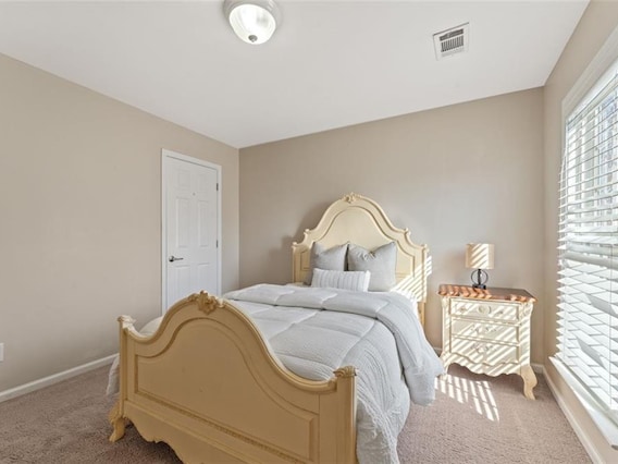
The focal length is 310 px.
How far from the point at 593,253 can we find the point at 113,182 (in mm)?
3516

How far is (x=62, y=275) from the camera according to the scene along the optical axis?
2.50 metres

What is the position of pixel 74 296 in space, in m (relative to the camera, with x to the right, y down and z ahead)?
(-1.93, 0.53, 2.57)

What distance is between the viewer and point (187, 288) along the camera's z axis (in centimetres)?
360

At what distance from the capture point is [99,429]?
6.14ft

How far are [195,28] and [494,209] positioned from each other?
9.00ft

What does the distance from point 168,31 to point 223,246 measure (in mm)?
2567

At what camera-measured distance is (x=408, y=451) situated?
1.67m

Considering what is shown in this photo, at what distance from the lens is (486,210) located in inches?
111

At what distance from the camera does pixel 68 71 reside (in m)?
2.39

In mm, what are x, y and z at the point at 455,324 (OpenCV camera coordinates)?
(1184, 742, 2483)

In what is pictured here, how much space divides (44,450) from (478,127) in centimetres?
389

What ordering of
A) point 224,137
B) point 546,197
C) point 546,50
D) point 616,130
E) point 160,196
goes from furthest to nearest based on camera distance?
point 224,137 → point 160,196 → point 546,197 → point 546,50 → point 616,130

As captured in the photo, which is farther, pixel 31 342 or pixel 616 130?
pixel 31 342

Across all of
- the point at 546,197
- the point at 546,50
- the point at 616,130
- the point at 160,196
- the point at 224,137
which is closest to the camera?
the point at 616,130

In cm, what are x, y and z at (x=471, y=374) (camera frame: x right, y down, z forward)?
(138, 120, 260)

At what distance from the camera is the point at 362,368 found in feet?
4.35

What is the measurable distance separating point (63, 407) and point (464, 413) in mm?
2677

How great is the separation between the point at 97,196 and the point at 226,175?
1622 mm

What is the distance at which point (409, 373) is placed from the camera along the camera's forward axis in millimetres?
1744

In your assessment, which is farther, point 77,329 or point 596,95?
point 77,329

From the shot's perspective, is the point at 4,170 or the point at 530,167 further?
the point at 530,167

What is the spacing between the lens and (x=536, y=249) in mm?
2633
